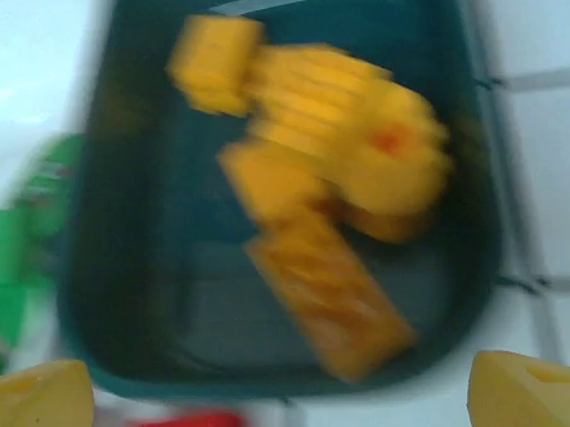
The dark teal tray @ column 164, row 257: which way does the yellow-orange bricks @ column 318, row 180 have to move to get there, right or left?
(A) left (B) right

(A)

In image coordinates, must the dark teal tray @ column 164, row 257 move up or down to reach the yellow-orange bricks @ column 318, row 180?
(A) up (B) down

(A)

